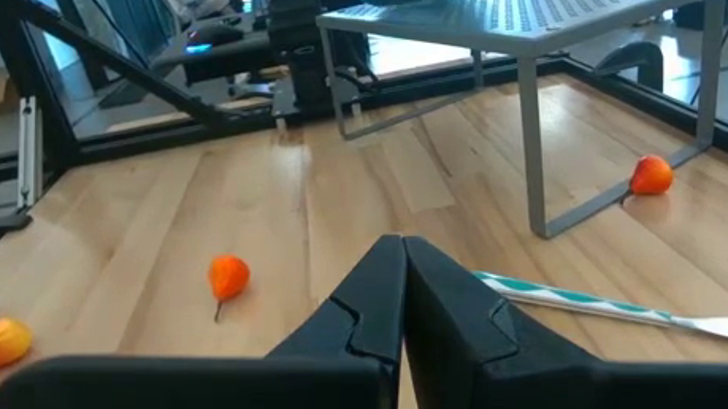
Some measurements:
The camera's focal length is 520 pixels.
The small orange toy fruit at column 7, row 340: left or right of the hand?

left

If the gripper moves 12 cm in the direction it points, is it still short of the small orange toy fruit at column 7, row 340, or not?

Yes.

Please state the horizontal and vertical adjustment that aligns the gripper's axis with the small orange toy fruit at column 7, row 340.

25.6 cm to the left, then 18.2 cm down.

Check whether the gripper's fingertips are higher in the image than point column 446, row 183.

No.

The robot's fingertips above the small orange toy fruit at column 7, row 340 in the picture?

Yes.

